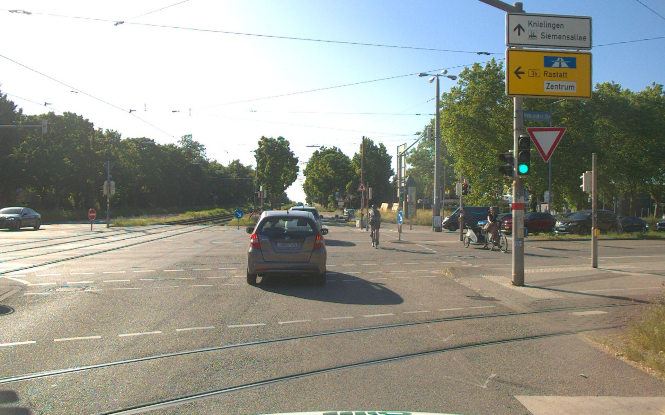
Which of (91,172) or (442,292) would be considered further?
(91,172)

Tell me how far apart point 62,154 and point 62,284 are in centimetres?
6044

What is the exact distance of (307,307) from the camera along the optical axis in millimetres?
9377

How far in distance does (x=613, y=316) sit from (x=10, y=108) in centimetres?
8501

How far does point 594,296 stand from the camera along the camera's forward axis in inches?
433

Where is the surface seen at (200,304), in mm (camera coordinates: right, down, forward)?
(-2302, 1605, 9391)

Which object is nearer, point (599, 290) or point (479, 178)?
point (599, 290)

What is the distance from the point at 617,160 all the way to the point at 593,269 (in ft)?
167

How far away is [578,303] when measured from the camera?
32.9 ft

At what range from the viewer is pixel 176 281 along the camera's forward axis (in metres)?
12.4

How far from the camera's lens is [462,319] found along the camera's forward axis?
8.53 meters

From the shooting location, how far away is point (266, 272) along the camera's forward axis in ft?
35.8

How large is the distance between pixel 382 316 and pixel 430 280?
4.64 m

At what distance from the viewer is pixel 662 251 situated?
24.3 m

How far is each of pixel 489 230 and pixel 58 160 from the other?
5891 centimetres

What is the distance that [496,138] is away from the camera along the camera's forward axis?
6622 cm

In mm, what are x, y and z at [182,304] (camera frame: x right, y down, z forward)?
(-2605, 1607, 9359)

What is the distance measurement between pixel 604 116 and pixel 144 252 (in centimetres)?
5551

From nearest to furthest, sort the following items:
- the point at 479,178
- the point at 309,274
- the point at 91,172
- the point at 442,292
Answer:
the point at 309,274, the point at 442,292, the point at 479,178, the point at 91,172

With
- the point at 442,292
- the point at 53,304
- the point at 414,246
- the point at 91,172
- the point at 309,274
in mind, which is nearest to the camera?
the point at 53,304

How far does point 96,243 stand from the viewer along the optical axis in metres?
24.9

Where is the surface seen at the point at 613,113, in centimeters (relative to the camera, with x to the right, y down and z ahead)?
(2979, -931, 6053)

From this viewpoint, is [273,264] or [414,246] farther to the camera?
[414,246]
